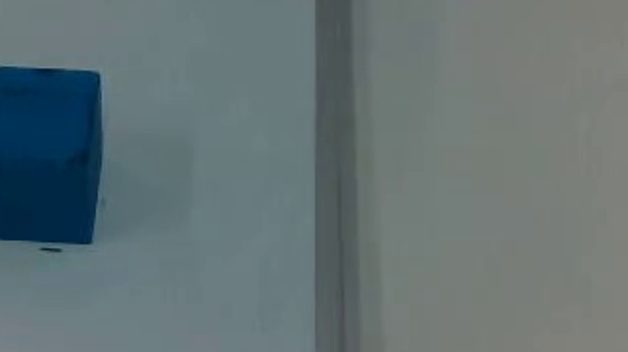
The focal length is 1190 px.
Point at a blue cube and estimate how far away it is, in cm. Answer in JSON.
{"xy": [30, 135], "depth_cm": 43.6}
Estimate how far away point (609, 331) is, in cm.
44.4
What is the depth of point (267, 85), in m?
0.519
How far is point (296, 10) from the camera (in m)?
0.548
